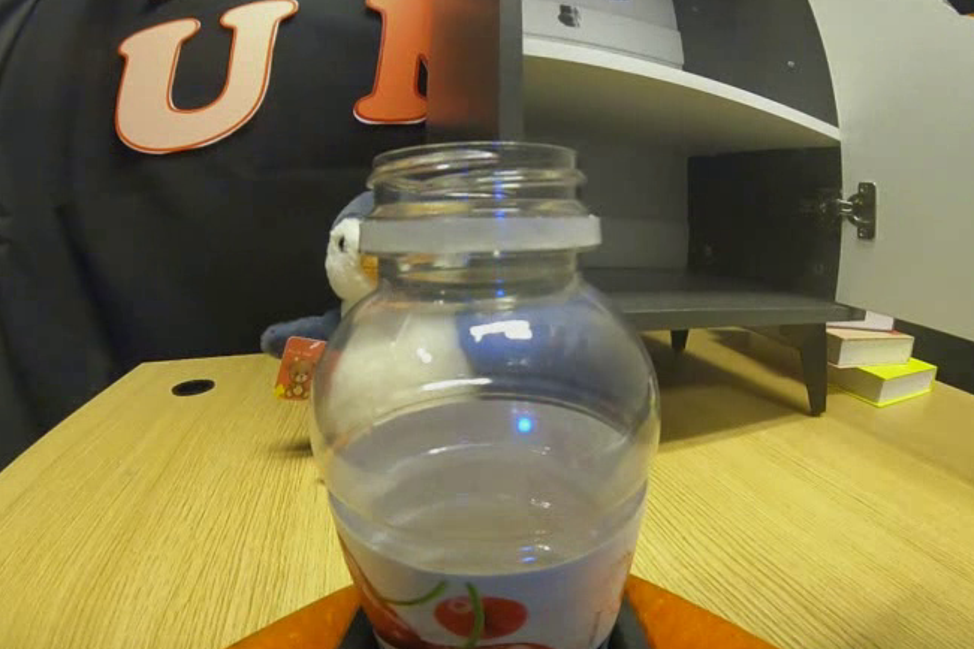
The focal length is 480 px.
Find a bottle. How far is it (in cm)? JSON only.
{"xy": [487, 450], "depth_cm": 7.5}
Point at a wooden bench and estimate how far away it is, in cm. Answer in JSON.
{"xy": [163, 525], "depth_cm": 25.1}
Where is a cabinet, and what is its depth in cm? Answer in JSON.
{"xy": [732, 144], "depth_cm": 41.8}
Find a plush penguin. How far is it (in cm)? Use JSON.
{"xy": [343, 271], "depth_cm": 29.6}
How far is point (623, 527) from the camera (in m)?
0.084
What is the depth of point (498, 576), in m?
0.076
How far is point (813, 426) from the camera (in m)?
0.389
